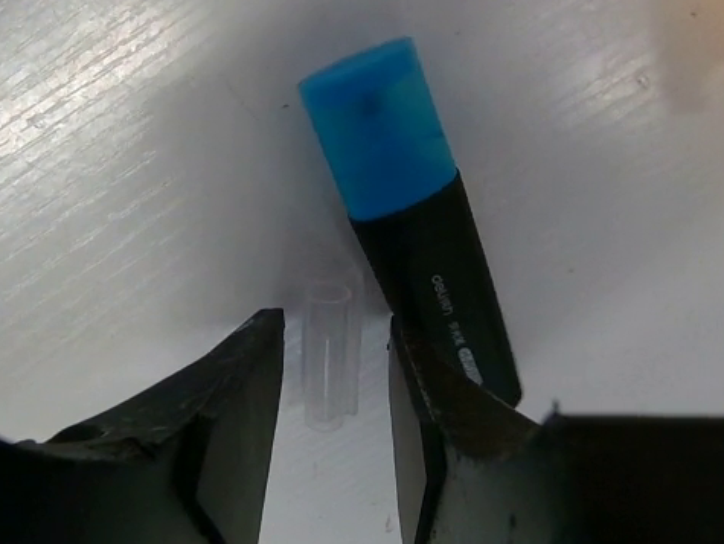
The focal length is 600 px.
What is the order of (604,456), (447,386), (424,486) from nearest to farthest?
1. (604,456)
2. (424,486)
3. (447,386)

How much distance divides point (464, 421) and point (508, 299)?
3.58 inches

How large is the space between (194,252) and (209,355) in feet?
0.134

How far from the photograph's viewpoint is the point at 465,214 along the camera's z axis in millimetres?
141

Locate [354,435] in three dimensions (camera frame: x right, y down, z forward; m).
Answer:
(-0.002, 0.048, 0.177)

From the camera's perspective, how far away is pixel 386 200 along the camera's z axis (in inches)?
5.20

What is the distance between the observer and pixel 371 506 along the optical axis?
191 mm

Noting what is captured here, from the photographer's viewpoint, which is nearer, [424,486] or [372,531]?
[424,486]

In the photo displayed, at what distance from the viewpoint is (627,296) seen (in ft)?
0.573

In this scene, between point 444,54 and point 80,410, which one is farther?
point 80,410

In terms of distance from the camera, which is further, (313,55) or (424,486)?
(313,55)

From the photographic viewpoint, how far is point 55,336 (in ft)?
0.478

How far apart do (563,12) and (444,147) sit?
0.042 metres

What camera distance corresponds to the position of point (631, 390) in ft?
0.627

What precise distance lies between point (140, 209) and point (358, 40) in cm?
6.2

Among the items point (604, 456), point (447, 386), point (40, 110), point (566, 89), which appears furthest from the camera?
point (566, 89)

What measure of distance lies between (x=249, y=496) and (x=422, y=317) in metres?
0.059

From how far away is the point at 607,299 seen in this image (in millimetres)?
174

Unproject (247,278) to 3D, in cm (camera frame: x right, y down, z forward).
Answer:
(-2.8, 0.1, 14.9)

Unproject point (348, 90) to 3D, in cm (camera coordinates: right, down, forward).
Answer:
(-0.3, -3.7, 12.2)

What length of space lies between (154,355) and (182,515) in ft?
0.292

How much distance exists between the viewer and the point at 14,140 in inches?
4.93

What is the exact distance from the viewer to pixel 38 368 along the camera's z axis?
0.487 feet
